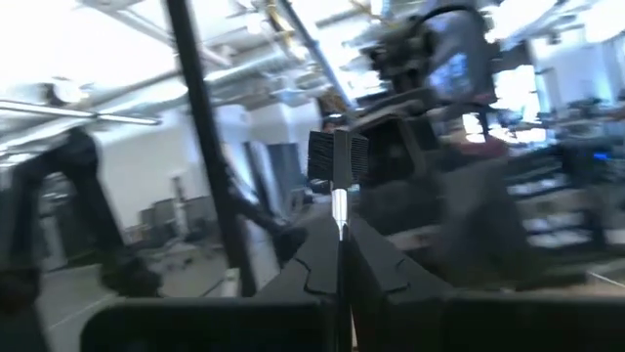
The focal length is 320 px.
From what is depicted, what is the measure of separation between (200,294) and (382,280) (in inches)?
139.86

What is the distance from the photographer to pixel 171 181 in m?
4.44

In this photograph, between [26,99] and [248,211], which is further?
[26,99]

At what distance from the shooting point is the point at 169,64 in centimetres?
373.7

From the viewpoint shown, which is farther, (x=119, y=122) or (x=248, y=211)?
(x=119, y=122)

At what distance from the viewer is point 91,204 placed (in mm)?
664

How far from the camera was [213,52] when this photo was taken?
12.757 ft

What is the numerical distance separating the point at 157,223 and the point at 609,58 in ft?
19.35

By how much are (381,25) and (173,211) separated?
145.39 inches

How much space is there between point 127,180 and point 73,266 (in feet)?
4.49

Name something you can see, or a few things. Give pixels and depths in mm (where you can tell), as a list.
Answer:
- silver ferrule (340,204)
- makeup brush (337,186): 114 mm

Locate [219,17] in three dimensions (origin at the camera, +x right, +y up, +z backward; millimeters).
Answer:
(-967, 1722, -3377)

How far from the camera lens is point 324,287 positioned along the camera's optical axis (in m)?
0.06

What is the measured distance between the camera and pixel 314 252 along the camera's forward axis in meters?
0.08

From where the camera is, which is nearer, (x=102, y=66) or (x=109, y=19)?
(x=109, y=19)

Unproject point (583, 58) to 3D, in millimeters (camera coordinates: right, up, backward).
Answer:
(3256, 1418, -3721)

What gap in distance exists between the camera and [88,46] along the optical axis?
3.04 meters

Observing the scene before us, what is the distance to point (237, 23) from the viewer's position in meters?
3.53
